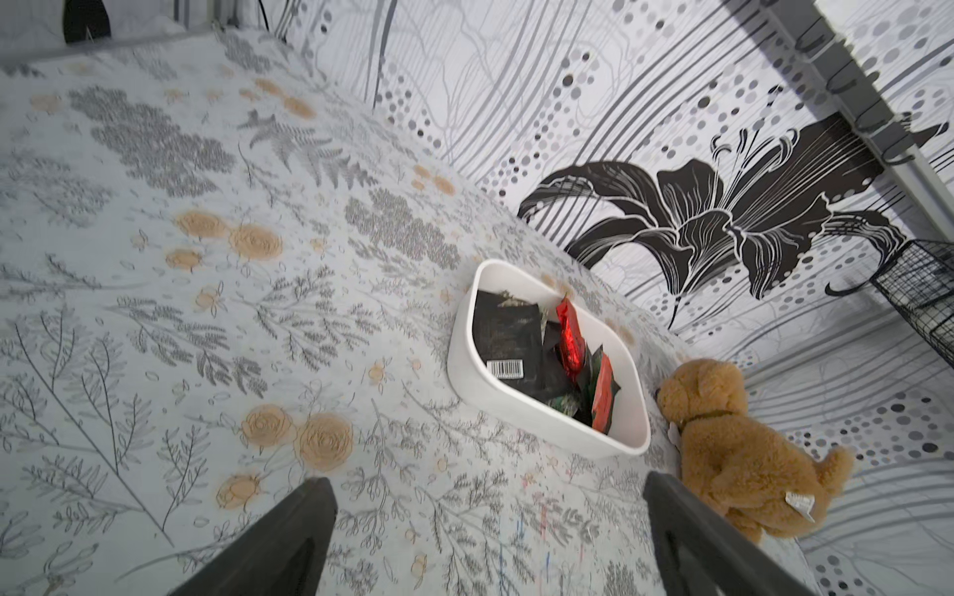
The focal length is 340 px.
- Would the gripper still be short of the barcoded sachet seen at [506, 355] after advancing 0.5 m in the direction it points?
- no
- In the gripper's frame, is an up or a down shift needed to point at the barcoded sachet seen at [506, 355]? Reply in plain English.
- It's down.
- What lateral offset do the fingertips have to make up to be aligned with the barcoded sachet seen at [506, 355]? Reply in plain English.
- Looks like 0.025 m to the right.
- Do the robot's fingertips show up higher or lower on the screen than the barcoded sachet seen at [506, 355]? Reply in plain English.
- The robot's fingertips are lower in the photo.
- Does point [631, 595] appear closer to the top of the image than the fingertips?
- No.
